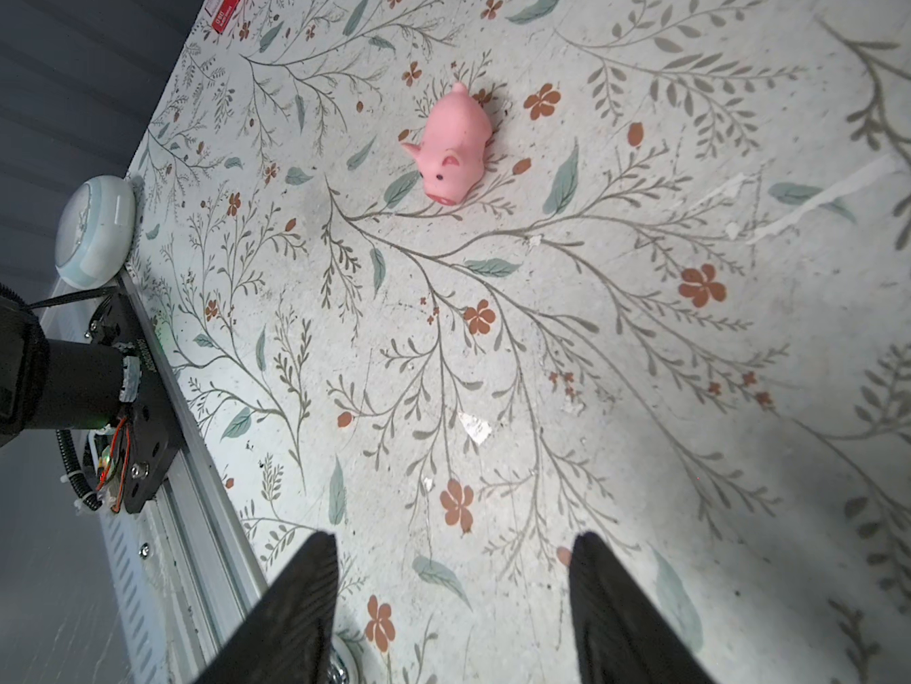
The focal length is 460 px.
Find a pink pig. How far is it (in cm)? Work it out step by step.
Location: (448, 151)
Edge pixels: (423, 180), (484, 112)
Apparent span = sqrt((484 - 423)^2 + (180 - 112)^2) = 91 px
True span: about 3.9 cm
Distance = focal length * true span / apparent span = 460 * 3.9 / 91 = 19.7 cm
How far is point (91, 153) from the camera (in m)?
0.547
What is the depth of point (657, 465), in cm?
15.1
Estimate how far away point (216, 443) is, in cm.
30.0
